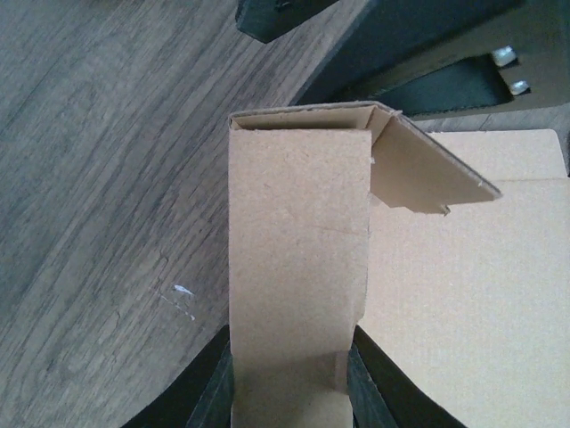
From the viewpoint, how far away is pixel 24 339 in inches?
8.26

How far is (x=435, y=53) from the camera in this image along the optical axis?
61mm

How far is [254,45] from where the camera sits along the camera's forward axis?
0.657ft

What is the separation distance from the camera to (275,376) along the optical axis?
2.90 inches

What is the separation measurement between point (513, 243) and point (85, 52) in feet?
0.897

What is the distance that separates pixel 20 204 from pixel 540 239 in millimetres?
308

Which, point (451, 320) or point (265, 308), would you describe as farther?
point (451, 320)

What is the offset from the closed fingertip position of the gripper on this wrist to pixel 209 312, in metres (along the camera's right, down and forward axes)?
(-0.048, 0.022, 0.112)

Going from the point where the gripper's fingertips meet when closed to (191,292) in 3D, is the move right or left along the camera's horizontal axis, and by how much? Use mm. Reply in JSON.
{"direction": "left", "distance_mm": 59}

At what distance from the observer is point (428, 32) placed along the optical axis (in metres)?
0.058

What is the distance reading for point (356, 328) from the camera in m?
0.086

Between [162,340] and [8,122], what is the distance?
0.158 m

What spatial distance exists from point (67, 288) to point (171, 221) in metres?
0.076

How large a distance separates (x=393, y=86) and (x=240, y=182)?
40mm

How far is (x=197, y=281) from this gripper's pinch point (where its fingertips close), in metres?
0.124

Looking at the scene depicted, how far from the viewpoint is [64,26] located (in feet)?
0.660

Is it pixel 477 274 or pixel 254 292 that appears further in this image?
pixel 477 274

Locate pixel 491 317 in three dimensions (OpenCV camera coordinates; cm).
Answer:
(11.7, 5.8, 19.9)

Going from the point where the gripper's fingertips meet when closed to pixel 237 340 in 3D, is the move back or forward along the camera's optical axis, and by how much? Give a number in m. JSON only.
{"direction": "back", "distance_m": 0.022}

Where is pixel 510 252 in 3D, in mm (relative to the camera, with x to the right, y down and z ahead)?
(129, 21, 201)

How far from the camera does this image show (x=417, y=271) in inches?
7.90

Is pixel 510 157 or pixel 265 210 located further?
pixel 510 157

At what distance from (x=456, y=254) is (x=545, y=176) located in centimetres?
6.9

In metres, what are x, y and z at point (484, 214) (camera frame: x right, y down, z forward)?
(0.113, -0.002, 0.201)

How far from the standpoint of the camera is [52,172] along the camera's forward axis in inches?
8.07
